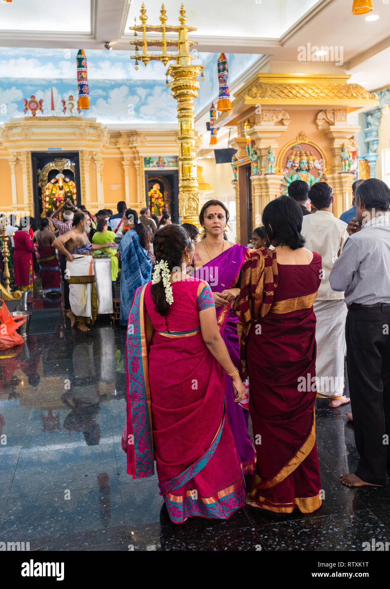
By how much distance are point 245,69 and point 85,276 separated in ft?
17.6

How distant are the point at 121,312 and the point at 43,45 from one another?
410cm

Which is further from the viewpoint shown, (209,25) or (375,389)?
(209,25)

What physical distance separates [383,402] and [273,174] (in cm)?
607

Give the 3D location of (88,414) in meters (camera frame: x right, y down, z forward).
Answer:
(-0.75, 0.84, 3.55)

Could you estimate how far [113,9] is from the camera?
608 centimetres

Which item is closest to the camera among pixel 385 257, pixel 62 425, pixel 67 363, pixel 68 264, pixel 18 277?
pixel 385 257

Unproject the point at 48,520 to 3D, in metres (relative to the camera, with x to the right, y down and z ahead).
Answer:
(-0.67, 1.03, 2.29)

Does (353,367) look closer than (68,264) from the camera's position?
Yes

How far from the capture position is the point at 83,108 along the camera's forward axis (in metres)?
7.46

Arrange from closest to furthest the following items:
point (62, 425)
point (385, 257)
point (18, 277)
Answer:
point (385, 257), point (62, 425), point (18, 277)

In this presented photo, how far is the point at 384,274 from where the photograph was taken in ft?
8.11

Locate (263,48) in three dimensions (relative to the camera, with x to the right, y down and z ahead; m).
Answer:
(1.02, -3.64, 7.48)

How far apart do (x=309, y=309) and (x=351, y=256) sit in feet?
1.38

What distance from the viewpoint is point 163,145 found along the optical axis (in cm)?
1503

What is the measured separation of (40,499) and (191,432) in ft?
2.86

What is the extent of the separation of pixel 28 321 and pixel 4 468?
3633mm

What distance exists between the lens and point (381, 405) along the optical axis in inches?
99.2

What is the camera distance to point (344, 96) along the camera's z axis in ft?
26.6

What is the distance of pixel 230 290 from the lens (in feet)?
8.58

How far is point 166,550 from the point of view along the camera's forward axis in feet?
6.72

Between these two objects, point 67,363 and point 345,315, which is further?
point 67,363

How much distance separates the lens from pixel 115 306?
671 centimetres
